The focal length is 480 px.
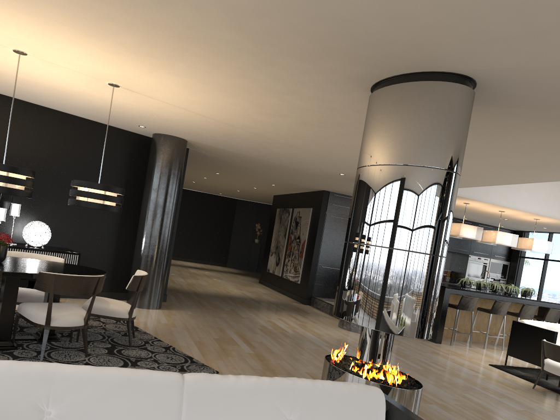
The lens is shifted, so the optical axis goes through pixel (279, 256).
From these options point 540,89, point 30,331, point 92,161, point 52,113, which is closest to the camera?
point 540,89

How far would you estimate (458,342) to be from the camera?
9.55 metres

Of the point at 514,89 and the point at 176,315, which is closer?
the point at 514,89

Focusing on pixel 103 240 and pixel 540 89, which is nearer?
pixel 540 89

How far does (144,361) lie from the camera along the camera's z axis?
4747 millimetres

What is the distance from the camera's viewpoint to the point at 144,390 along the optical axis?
6.20ft

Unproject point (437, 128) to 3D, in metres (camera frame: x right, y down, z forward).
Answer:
(1.08, -0.88, 3.32)

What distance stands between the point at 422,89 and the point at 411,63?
0.67 ft

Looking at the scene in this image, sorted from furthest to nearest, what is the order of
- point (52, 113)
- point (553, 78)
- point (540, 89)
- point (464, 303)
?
point (464, 303)
point (52, 113)
point (540, 89)
point (553, 78)

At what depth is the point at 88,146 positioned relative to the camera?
7.32 metres

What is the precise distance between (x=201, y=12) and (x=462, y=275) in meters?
11.5

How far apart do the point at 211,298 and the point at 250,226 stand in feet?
31.1

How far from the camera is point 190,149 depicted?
28.1 feet

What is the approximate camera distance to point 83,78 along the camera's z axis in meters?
5.02

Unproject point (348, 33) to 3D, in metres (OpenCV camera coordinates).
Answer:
(0.42, -1.37, 2.96)

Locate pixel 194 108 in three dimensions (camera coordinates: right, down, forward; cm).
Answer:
(-97, -169, 549)

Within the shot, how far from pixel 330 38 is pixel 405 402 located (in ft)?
8.18

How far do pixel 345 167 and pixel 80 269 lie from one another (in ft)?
14.6

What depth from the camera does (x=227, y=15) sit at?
2.99 metres

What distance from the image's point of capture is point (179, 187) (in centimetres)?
771

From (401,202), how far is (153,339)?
3531mm

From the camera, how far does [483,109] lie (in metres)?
3.94

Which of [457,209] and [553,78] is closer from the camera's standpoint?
[553,78]
